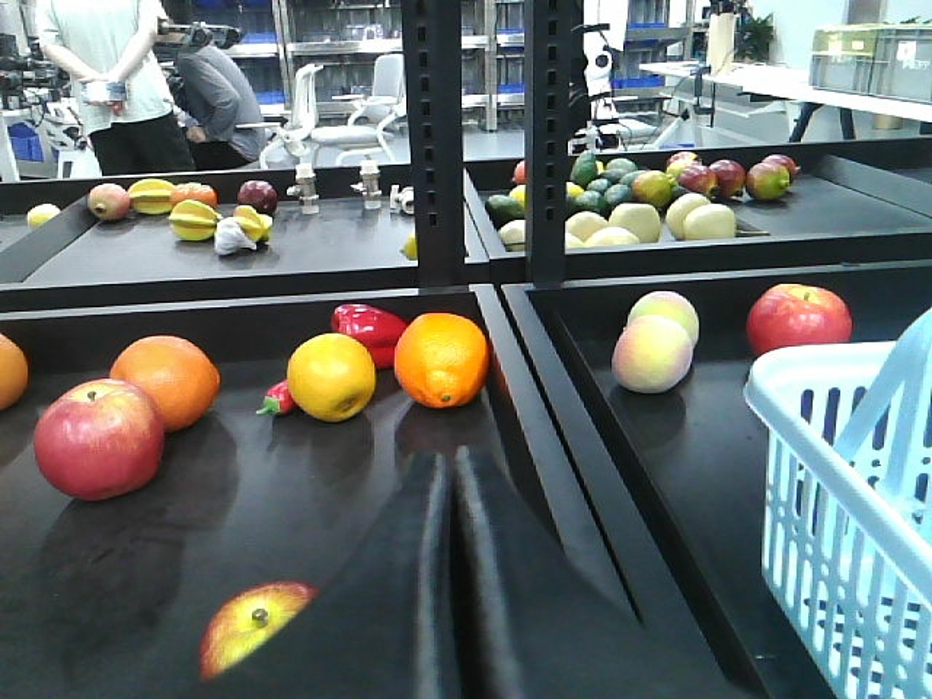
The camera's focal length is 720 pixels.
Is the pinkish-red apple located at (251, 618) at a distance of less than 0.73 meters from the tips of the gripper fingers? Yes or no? yes
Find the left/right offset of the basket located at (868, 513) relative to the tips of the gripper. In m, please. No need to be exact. right: 0.18 meters
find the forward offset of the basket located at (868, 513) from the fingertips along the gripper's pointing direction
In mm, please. roughly 155 millimeters
